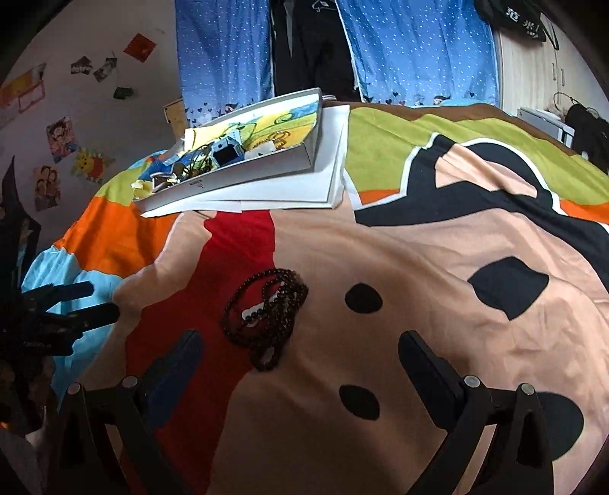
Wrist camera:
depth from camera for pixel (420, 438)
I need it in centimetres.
Around 9.1 cm.
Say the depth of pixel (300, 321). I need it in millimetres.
Pixel (300, 321) sits about 180 mm away.
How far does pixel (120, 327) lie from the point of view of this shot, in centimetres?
It's roughly 17.9 cm from the lens.
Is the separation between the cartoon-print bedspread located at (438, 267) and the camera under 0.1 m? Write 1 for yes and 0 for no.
0
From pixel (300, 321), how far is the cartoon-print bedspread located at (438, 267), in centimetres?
Looks like 12.3 cm.
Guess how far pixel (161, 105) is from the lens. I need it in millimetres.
1688 mm or so.
